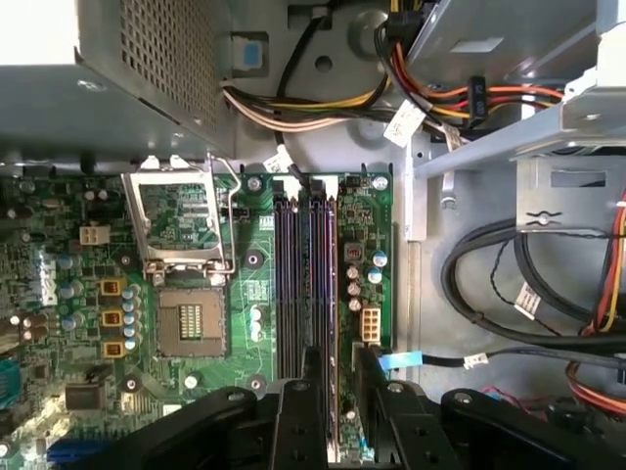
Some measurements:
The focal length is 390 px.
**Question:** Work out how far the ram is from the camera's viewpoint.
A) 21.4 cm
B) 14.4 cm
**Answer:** A

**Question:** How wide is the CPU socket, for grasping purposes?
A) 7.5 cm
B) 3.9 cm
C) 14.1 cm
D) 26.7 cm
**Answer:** B

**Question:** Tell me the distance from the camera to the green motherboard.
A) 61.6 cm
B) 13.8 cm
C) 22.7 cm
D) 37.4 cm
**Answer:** C

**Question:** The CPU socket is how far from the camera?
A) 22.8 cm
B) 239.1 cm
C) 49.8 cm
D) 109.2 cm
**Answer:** A

